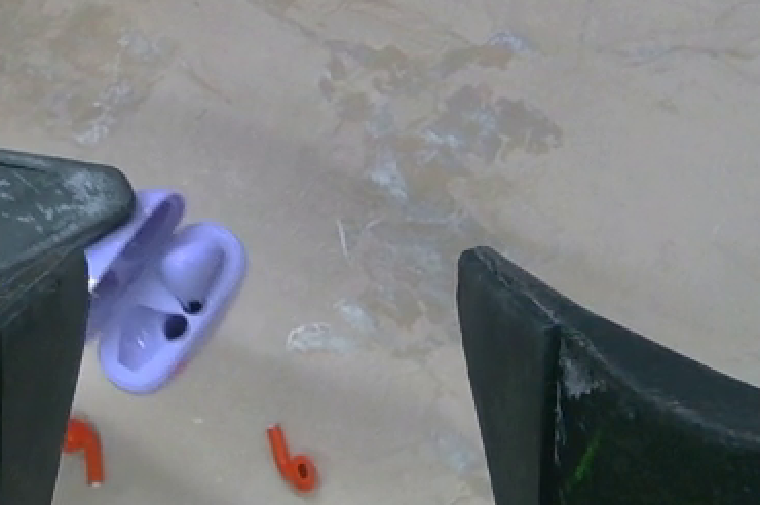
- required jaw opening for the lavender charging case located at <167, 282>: 4 cm
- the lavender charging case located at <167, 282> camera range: 21 cm
